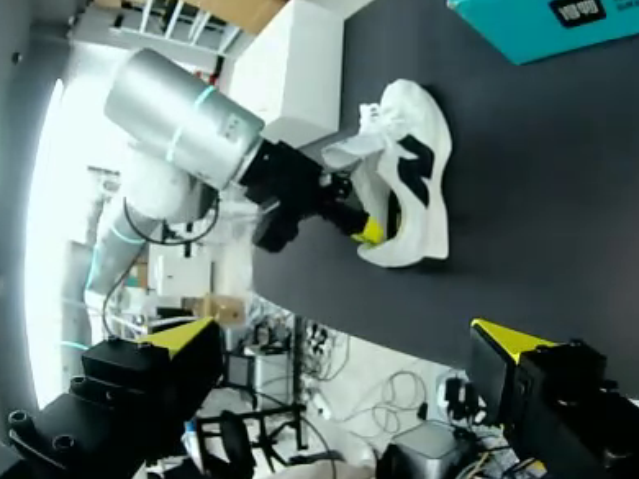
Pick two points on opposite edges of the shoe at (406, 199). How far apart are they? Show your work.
Physical size: about 23.5 cm
Edge pixels: (372, 105), (428, 256)
Size in pixels = sqrt((428 - 372)^2 + (256 - 105)^2) = 161 px
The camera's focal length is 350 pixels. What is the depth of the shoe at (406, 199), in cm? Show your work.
Depth = focal length * physical size / size in pixels = 350 * 23.5 / 161 = 51.1 cm
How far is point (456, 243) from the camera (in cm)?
46.2
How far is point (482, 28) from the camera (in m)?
0.34
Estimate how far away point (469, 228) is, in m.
0.45
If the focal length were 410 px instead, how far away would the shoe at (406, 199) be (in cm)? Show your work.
Depth = focal length * physical size / size in pixels = 410 * 23.5 / 161 = 59.8 cm
